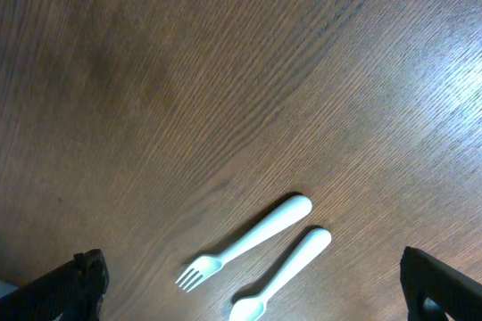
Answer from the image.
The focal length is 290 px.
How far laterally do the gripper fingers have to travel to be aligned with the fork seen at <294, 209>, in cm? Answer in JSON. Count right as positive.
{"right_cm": 4.0}
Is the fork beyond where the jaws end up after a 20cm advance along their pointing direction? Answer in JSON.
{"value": false}
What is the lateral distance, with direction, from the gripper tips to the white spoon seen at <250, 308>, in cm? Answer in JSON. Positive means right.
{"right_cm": 0.3}
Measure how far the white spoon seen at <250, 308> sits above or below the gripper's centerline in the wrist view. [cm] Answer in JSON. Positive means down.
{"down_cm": 20.1}
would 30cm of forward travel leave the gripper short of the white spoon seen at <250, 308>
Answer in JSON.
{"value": false}
